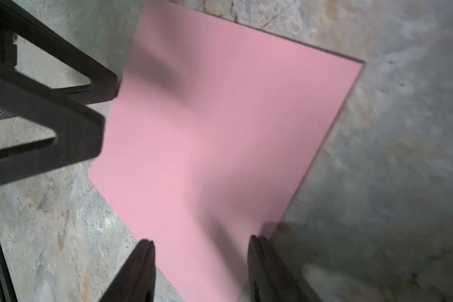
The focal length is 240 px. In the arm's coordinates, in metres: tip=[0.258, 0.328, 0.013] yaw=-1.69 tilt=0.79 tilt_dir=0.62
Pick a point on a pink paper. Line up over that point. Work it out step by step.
Pink paper: at (228, 102)
Where the gripper would land: (214, 250)
Offset right in the image ≈ 0.008 m
Offset up in the image ≈ 0.059 m
Image right, in the arm's axes = (cos(yaw), sin(yaw)) = (cos(-1.69), sin(-1.69)) = (-0.119, -0.993)
Image up, in the arm's axes = (-sin(yaw), cos(yaw)) = (0.993, -0.119)
Move = offset right × image right + offset up × image up = 0.008 × (-0.119, -0.993) + 0.059 × (0.993, -0.119) = (0.058, -0.015) m
New position = tip + move = (0.258, 0.328) + (0.058, -0.015) = (0.316, 0.313) m
Length of the move = √(0.058² + (-0.015)²) = 0.060 m
Lined up before the move (within 0.02 m)? 0.060 ≥ 0.02, so no
